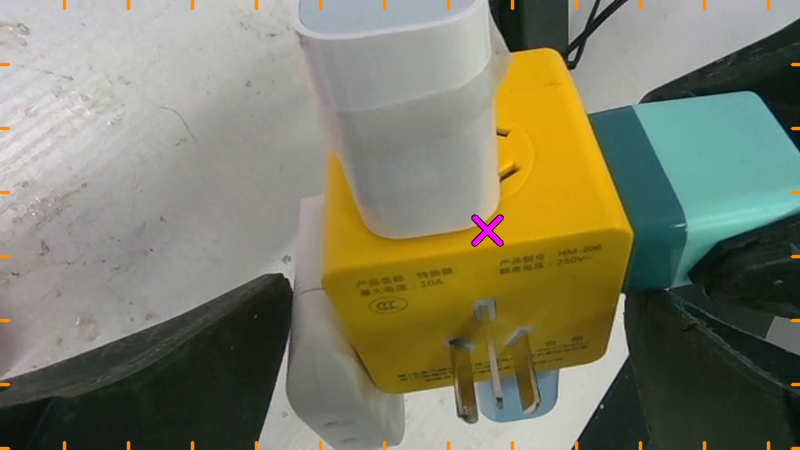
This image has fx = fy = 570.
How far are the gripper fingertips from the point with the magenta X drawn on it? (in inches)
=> about 2.0 inches
